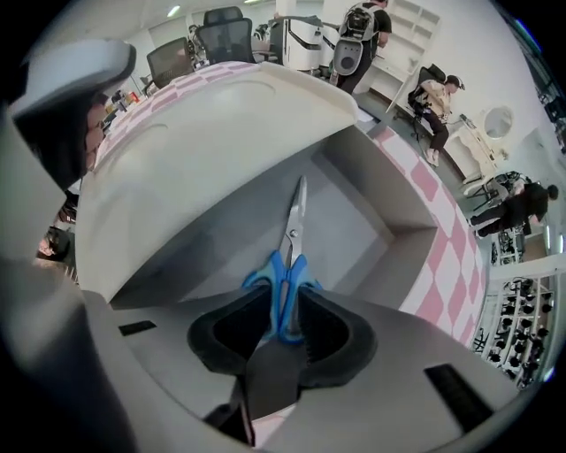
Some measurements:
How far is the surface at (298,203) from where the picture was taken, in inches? The camera is 5.0 in from the surface at (298,203).
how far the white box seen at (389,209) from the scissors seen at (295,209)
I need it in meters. 0.100 m
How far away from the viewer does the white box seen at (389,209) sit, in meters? Its depth is about 0.119 m.
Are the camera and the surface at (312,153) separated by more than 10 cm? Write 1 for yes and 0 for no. 1
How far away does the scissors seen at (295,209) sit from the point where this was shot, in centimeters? 12.4 cm or so.
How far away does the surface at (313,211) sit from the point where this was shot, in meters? The camera is 0.132 m from the surface at (313,211).
